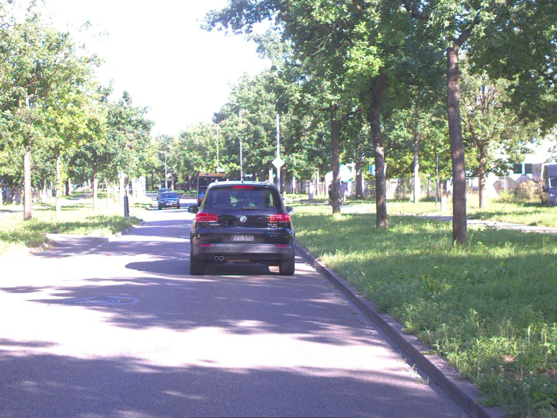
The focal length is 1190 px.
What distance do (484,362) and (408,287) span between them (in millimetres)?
6092

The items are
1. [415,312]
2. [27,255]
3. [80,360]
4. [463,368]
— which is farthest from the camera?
[27,255]

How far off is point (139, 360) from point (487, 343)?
3.07 meters

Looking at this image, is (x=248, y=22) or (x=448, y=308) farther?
(x=248, y=22)

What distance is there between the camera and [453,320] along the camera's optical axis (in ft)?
37.7

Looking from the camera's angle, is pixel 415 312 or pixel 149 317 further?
pixel 149 317

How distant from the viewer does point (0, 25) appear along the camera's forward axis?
91.1 ft

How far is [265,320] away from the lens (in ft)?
45.9

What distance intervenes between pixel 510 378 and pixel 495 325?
8.70 feet

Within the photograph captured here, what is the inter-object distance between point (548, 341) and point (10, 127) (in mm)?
28769

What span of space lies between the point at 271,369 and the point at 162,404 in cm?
195

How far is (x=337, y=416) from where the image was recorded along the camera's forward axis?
8.18m

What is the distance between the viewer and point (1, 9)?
2619 centimetres

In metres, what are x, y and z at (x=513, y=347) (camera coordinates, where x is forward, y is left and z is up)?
(9.60, -1.89, -1.10)

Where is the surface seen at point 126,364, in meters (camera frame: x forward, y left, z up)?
(10.52, 1.34, -1.36)

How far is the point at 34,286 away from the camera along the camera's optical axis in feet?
65.2

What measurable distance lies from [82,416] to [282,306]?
7.72m

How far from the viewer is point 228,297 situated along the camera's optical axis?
55.3ft

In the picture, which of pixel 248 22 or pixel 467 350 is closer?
pixel 467 350

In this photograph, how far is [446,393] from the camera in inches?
358

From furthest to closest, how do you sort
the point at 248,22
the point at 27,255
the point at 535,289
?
the point at 248,22, the point at 27,255, the point at 535,289

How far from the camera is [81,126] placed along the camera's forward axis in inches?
2262

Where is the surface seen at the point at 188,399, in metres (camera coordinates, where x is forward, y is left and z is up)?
(8.74, 0.66, -1.39)
